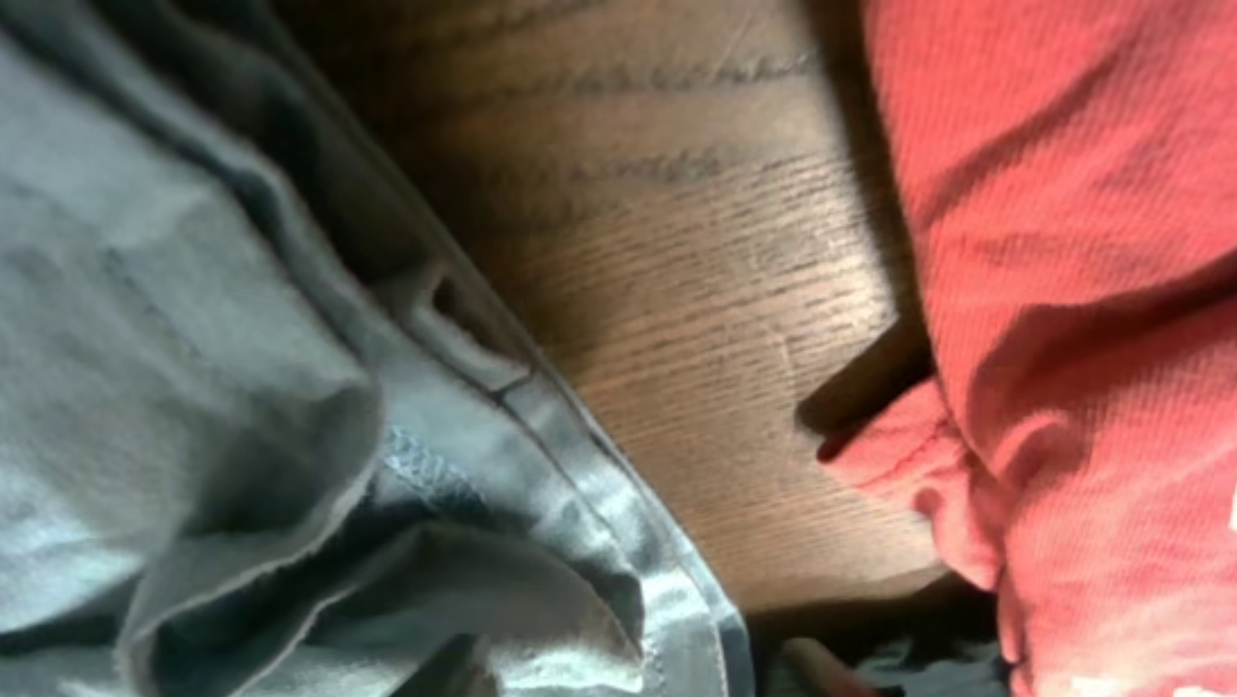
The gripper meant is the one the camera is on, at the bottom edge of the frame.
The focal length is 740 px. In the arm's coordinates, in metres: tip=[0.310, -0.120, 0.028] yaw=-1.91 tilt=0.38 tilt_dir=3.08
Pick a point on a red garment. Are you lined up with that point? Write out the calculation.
Red garment: at (1120, 451)
Where the gripper would land: (608, 489)
Gap right in the picture: about 0.059 m
Gap up in the picture: about 0.027 m
Picture right, in the arm's axes = (cos(yaw), sin(yaw)) = (cos(-1.91), sin(-1.91)) = (-0.333, -0.943)
Picture up, in the arm's axes = (-sin(yaw), cos(yaw)) = (0.943, -0.333)
Move = gap right * picture right + gap up * picture up = 0.059 * (-0.333, -0.943) + 0.027 * (0.943, -0.333) = (0.006, -0.065) m
Goal = tip + move = (0.310, -0.120) + (0.006, -0.065) = (0.316, -0.185) m
Distance to move = sqrt(0.006^2 + (-0.065)^2) = 0.065 m
Lined up (within 0.02 m)? 0.065 >= 0.02, so no
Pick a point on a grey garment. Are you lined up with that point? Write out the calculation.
Grey garment: at (261, 485)
Where the gripper would land: (608, 489)
Gap right in the picture: about -0.042 m
Gap up in the picture: about 0.025 m
Picture right, in the arm's axes = (cos(yaw), sin(yaw)) = (cos(-1.91), sin(-1.91)) = (-0.333, -0.943)
Picture up, in the arm's axes = (-sin(yaw), cos(yaw)) = (0.943, -0.333)
Move = gap right * picture right + gap up * picture up = -0.042 * (-0.333, -0.943) + 0.025 * (0.943, -0.333) = (0.038, 0.031) m
Goal = tip + move = (0.310, -0.120) + (0.038, 0.031) = (0.348, -0.089) m
Distance to move = sqrt(0.038^2 + 0.031^2) = 0.049 m
Lined up (within 0.02 m)? 0.049 >= 0.02, so no
